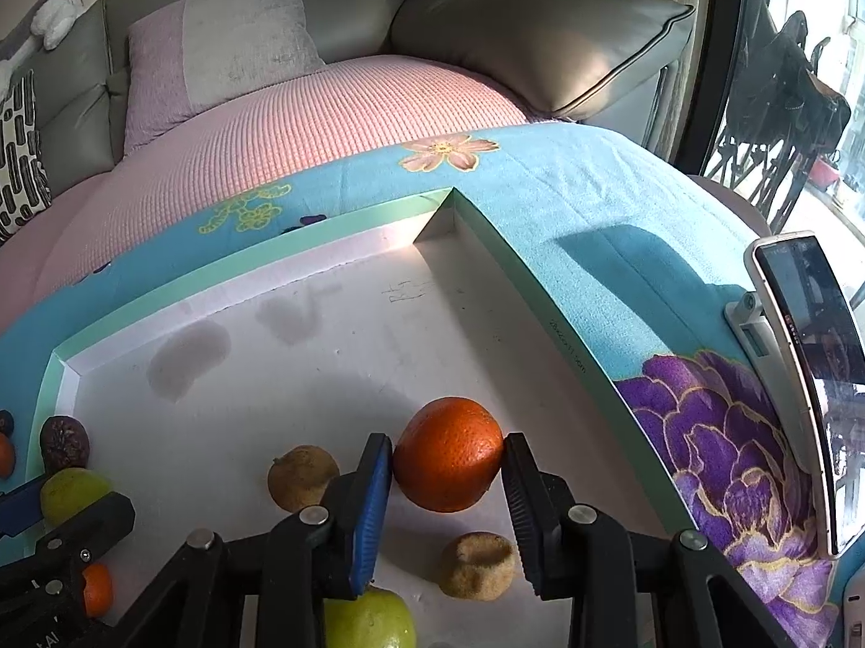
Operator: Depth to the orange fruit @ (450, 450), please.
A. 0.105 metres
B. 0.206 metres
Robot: A
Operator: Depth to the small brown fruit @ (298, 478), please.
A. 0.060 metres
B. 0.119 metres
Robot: B
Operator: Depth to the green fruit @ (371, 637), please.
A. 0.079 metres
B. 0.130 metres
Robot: A
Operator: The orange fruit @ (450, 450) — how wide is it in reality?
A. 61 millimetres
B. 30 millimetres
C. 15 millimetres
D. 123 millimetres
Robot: B
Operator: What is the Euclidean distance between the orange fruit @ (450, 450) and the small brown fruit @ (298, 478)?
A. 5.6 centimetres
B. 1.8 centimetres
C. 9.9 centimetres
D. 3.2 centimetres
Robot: A
